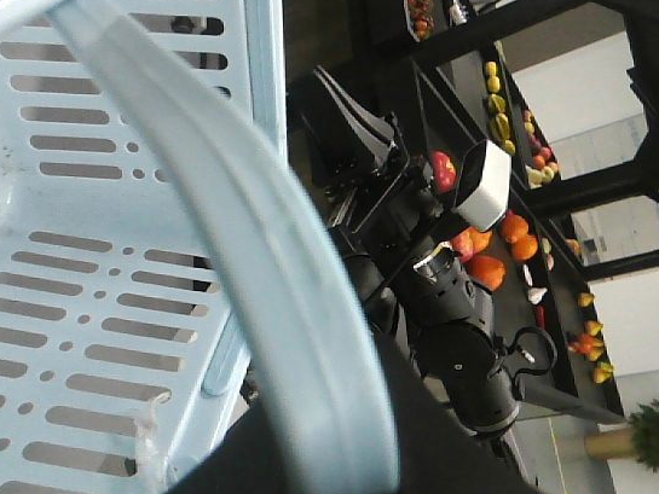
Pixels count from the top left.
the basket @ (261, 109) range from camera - 304 millimeters
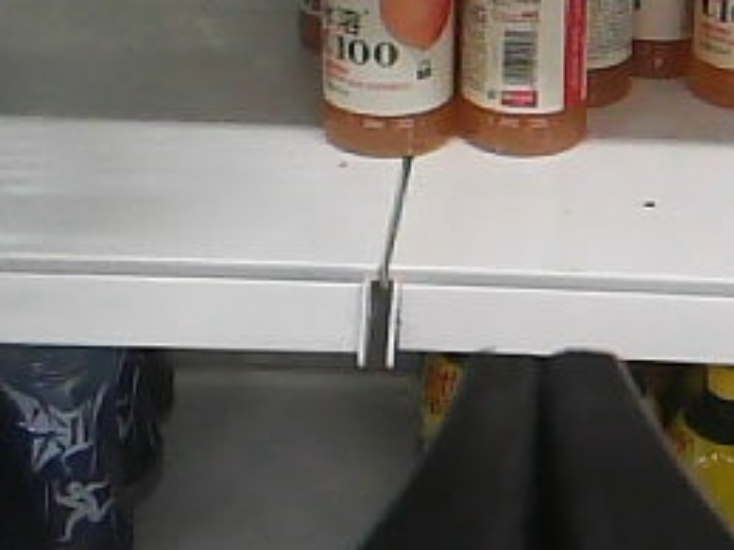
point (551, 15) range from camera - 630 millimeters
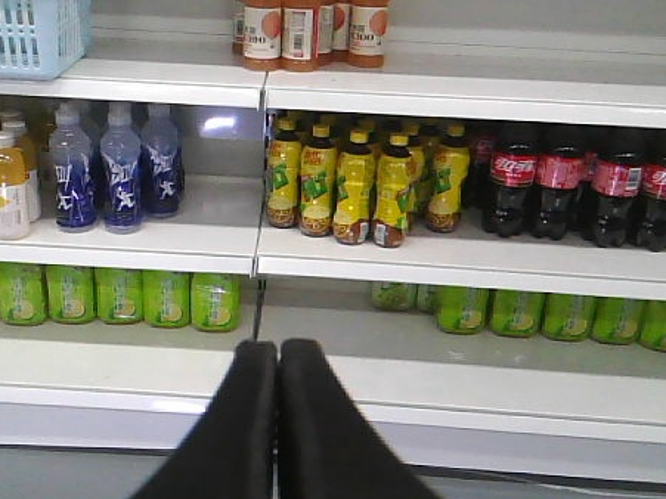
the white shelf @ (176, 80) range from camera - 1007 millimeters
